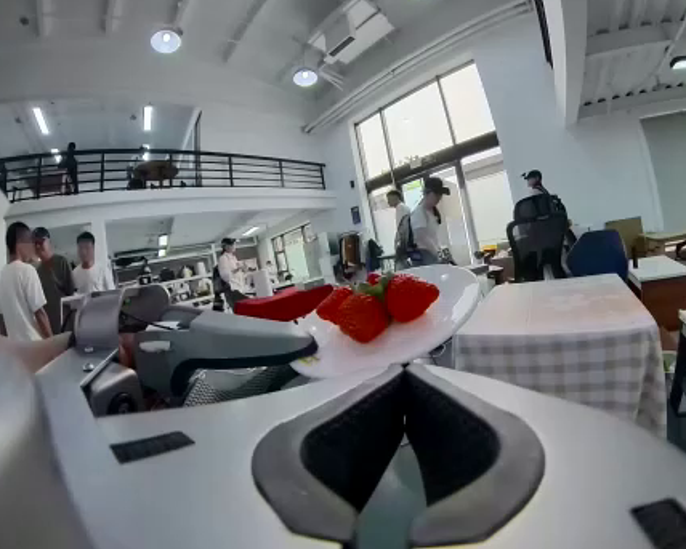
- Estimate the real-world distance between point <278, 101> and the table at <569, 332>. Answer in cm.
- about 746.3 cm
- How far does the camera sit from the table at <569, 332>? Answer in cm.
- about 47.8 cm
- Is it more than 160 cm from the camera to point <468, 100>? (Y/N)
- Y
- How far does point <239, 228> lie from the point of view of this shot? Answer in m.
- about 6.664 m
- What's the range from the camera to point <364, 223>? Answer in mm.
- about 5845 mm
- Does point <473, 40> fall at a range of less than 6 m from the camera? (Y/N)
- Y
